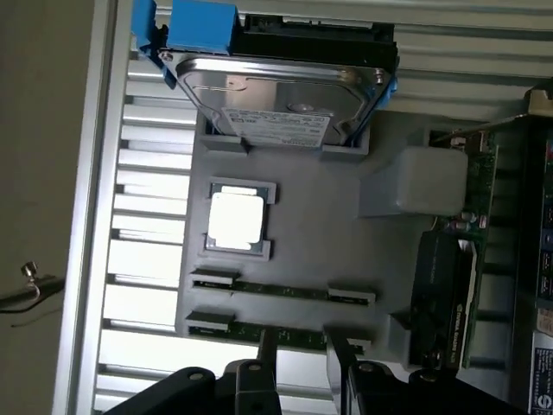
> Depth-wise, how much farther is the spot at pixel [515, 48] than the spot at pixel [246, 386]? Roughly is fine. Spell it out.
Twenty centimetres.
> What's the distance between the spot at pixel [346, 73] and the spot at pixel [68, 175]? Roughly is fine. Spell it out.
One hundred twenty-seven centimetres.
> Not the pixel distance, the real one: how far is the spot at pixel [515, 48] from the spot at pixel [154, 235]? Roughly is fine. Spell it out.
Thirty-five centimetres.
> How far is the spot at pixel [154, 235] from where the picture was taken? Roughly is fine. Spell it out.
Thirty centimetres.
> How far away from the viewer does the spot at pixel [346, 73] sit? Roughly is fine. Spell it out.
Fourteen centimetres.
